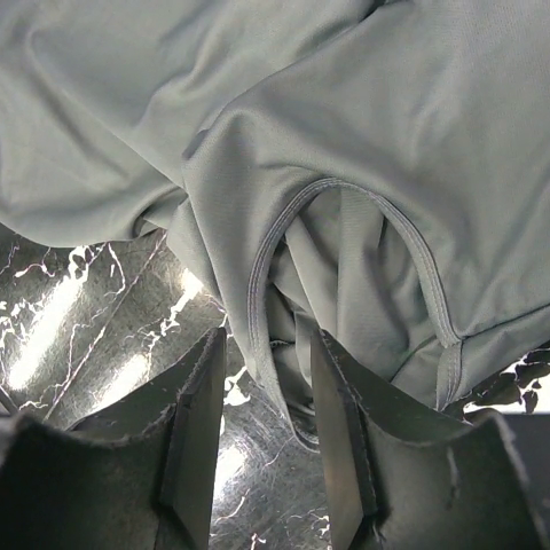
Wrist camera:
Prompt: how far do I still have to push forward to be even with the cloth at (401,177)
[A] 12.9cm
[B] 28.3cm
Response: A

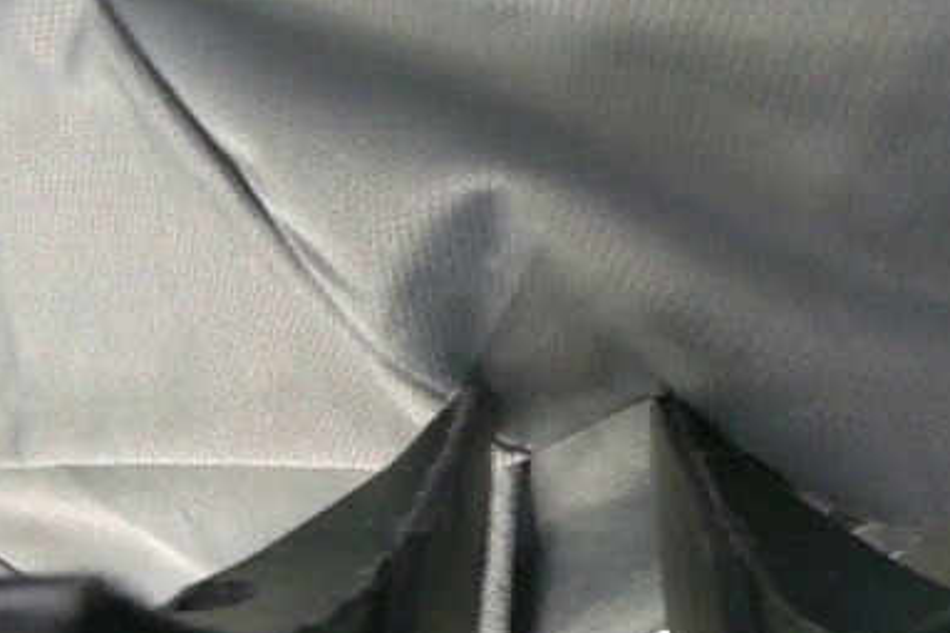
Prompt: how far do I still have to push forward to be even with the grey cloth at (281,55)
[A] 16.6cm
[B] 7.7cm
[C] 3.5cm
[D] 1.6cm
Response: C

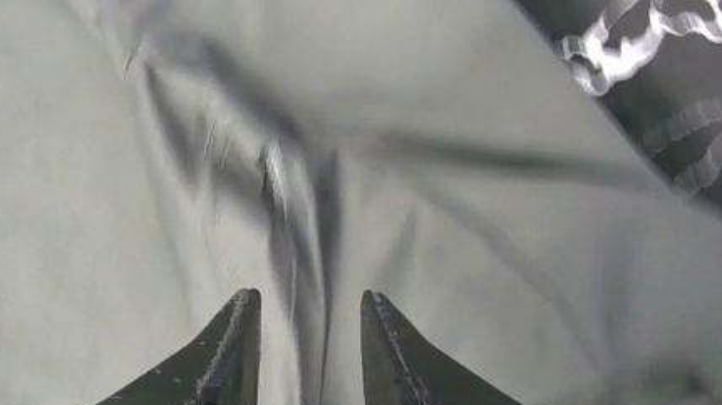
Prompt: how far do I still have to push forward to be even with the grey cloth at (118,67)
[A] 10.2cm
[B] 28.1cm
[C] 16.9cm
[D] 46.6cm
Response: A

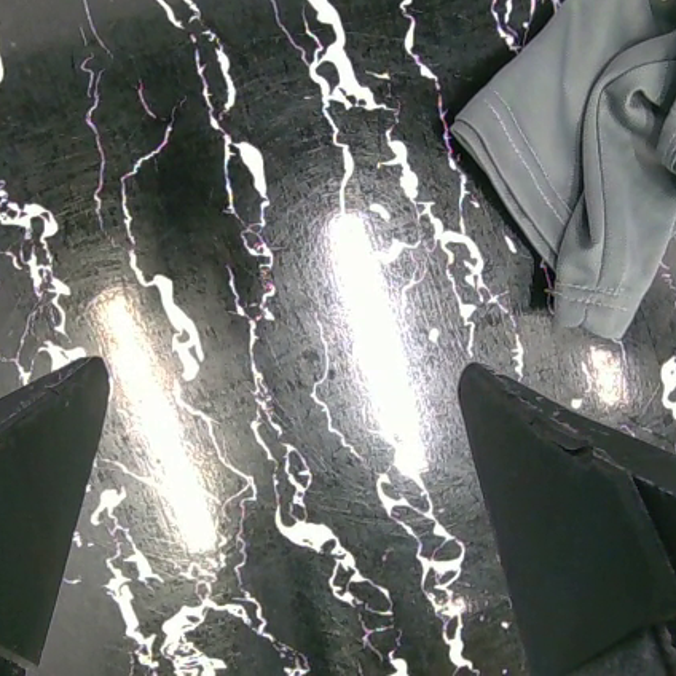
Prompt: how far do I still have to push forward to be even with the cloth at (644,113)
[A] 3.8cm
[B] 6.3cm
[C] 10.3cm
[D] 17.0cm
Response: D

